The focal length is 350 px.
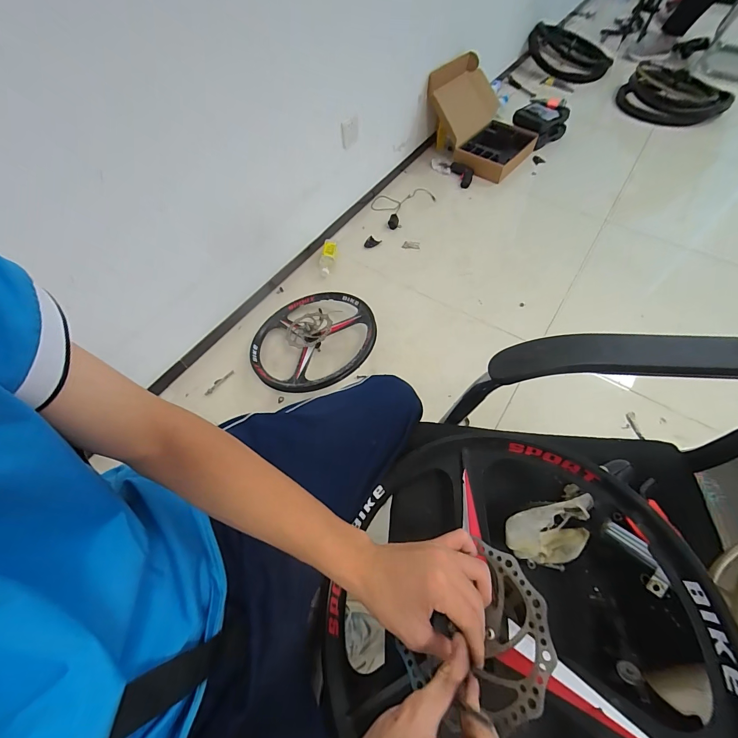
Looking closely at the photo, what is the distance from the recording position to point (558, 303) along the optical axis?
125.6 centimetres

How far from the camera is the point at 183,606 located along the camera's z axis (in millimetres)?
343

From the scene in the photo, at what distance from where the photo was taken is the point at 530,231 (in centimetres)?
148.7

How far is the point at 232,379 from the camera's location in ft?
3.667

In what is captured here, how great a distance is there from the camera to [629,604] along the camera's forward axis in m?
0.433

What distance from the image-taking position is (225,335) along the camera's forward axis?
3.945 ft

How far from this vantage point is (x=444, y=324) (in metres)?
1.198

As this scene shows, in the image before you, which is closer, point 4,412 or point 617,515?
point 4,412

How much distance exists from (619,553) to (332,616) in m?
0.383

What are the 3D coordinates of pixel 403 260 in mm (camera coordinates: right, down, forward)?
(142, -443, 1423)

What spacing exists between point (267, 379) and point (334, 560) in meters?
0.783

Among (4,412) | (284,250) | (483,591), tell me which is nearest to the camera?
(4,412)

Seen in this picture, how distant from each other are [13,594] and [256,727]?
0.297 m

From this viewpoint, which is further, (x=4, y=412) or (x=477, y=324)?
(x=477, y=324)

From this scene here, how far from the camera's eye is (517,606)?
1.277 ft

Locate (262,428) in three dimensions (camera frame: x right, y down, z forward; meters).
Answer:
(-0.147, 0.082, 0.481)

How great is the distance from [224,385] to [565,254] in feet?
4.419

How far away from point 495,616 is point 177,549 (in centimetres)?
32.8

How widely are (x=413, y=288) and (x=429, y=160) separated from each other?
981 millimetres

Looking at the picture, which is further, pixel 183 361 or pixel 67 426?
pixel 183 361

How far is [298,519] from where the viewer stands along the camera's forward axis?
329 mm

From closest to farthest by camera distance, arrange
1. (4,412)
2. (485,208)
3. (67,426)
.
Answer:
(4,412), (67,426), (485,208)

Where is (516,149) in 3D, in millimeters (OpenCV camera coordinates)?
(729, -1089, 1733)
